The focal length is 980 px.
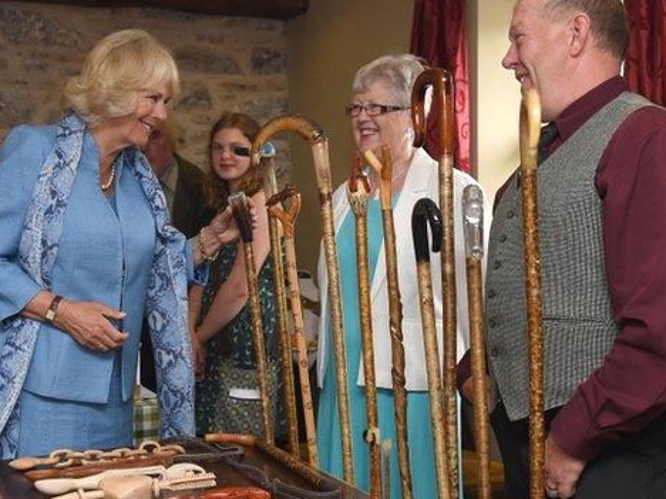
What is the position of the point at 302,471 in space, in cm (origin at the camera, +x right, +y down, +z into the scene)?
(-4, 32, 142)

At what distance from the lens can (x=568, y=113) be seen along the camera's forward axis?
1544mm

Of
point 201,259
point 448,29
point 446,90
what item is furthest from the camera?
point 448,29

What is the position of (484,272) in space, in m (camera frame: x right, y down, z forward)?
(0.31, 0.05, 2.00)

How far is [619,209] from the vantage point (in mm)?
1379

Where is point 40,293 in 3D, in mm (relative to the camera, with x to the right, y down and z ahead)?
(-544, 82, 1826)

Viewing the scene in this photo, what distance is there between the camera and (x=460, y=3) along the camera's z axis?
359cm

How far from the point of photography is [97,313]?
1.84 metres

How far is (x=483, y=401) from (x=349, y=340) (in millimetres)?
809

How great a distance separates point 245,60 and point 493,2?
205 centimetres

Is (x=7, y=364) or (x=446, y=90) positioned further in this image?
(x=7, y=364)

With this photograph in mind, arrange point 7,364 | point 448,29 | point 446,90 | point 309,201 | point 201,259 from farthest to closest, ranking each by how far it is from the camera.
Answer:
point 309,201
point 448,29
point 201,259
point 7,364
point 446,90

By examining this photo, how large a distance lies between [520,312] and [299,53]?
386cm

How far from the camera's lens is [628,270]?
1.37 metres

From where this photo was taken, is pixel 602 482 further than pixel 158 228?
No

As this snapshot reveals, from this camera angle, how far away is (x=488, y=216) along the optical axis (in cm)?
268

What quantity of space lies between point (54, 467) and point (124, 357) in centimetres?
54

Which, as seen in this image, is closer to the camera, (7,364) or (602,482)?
(602,482)

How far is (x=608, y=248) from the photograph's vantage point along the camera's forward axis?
55.4 inches

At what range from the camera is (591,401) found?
1358 mm

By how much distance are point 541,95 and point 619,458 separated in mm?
569

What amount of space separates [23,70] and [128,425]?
128 inches

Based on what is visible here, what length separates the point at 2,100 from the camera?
15.6 ft
